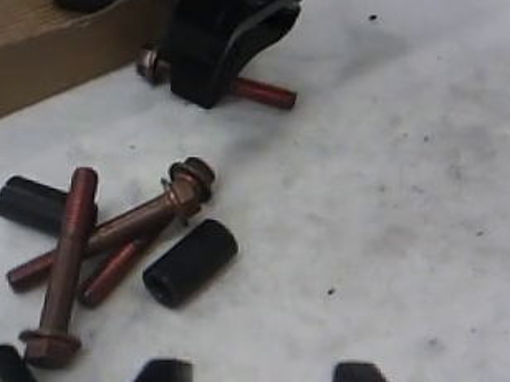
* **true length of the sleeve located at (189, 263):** 3.6 cm.
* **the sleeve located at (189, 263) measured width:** 1.8 cm.
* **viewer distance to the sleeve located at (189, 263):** 28.7 cm.
